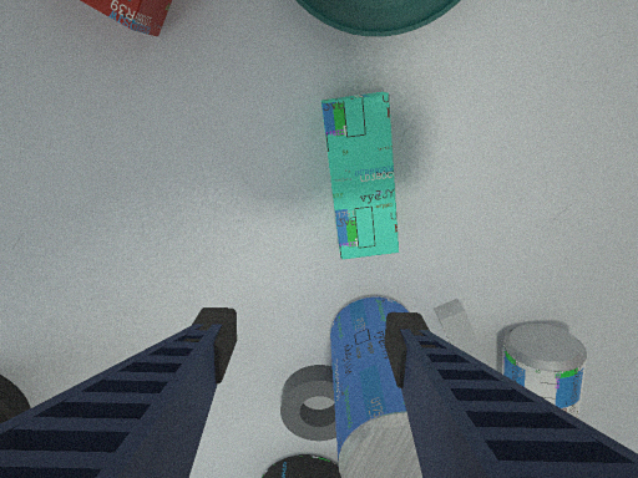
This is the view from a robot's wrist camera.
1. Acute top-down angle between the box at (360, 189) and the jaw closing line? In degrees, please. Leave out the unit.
81
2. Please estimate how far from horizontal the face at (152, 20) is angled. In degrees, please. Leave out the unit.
90
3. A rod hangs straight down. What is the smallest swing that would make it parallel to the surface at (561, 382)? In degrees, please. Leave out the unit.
88
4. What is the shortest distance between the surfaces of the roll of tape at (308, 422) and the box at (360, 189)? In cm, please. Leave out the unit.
11
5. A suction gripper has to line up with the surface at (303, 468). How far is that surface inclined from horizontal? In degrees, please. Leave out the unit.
90
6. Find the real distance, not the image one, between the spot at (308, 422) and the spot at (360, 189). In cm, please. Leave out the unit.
20
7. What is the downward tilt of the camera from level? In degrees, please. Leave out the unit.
68
